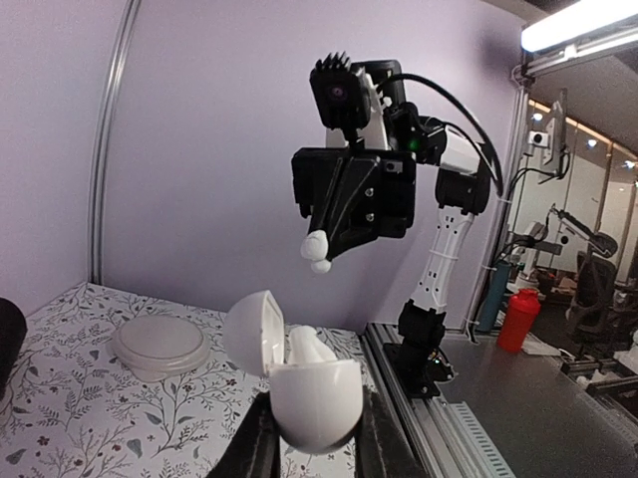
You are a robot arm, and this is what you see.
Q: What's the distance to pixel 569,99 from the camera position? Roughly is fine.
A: 65 centimetres, roughly.
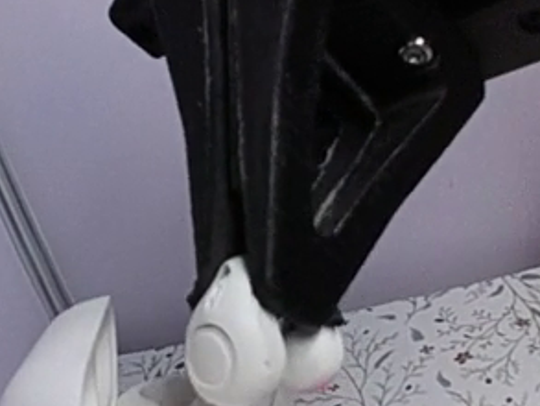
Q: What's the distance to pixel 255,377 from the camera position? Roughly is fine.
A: 9 centimetres, roughly.
